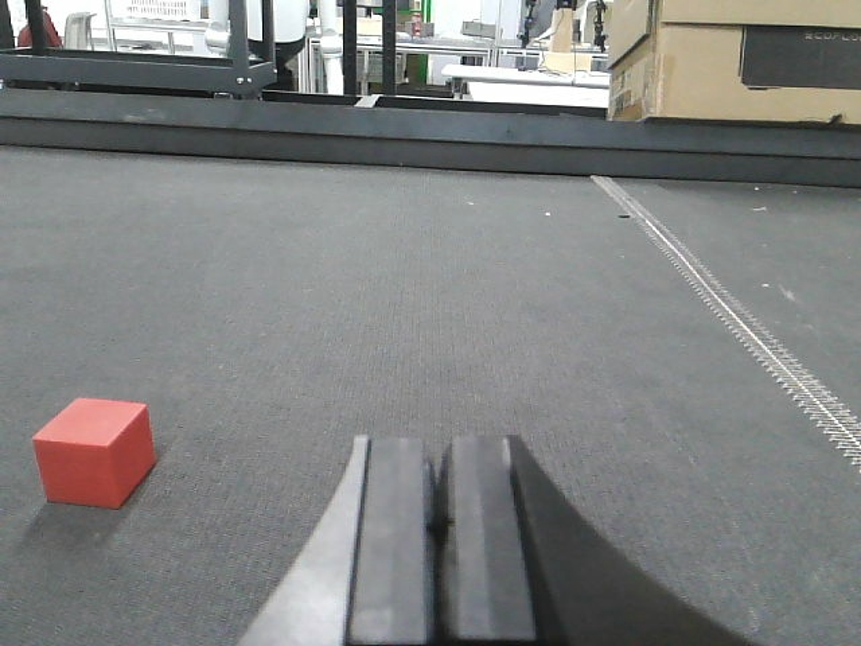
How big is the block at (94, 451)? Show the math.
True size ≈ 5.1 cm
Endpoints: (94, 399), (94, 506)
Size in the image = 506 - 399 = 107 px
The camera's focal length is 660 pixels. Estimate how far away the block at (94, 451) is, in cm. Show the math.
Depth = focal length · true size / size in the image = 660 · 5.1 / 107 = 31.5 cm
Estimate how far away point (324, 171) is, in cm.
93.8
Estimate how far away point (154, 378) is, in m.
0.416
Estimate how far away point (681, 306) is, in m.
0.550
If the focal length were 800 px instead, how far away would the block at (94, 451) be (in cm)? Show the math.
Depth = focal length · true size / size in the image = 800 · 5.1 / 107 = 38.1 cm
